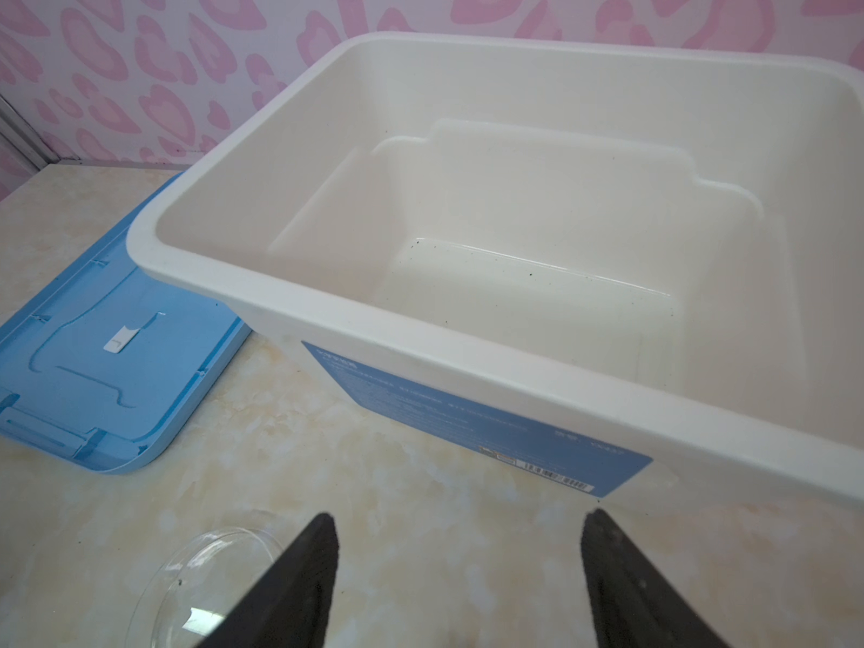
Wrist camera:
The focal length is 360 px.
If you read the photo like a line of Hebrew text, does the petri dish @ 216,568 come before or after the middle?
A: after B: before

A

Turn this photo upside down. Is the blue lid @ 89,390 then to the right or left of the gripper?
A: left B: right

B

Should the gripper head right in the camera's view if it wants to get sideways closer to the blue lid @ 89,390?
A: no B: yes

A

